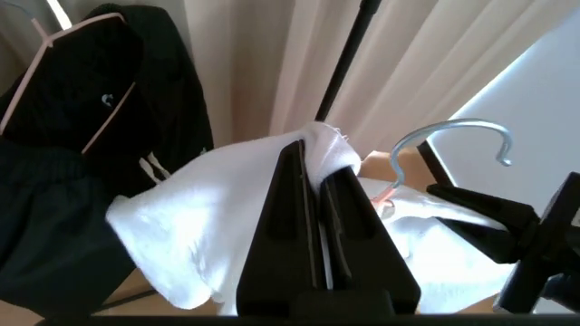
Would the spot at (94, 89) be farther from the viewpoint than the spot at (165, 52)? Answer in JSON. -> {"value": false}
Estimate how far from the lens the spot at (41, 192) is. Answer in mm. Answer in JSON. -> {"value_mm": 298}
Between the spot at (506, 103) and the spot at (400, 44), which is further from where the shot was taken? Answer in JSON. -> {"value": "spot at (506, 103)"}
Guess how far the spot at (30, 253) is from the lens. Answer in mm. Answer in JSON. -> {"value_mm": 313}
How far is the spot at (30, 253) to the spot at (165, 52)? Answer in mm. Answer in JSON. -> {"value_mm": 313}
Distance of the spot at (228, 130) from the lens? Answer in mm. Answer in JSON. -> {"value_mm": 971}
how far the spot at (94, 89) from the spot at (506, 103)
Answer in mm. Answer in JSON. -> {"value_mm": 1274}
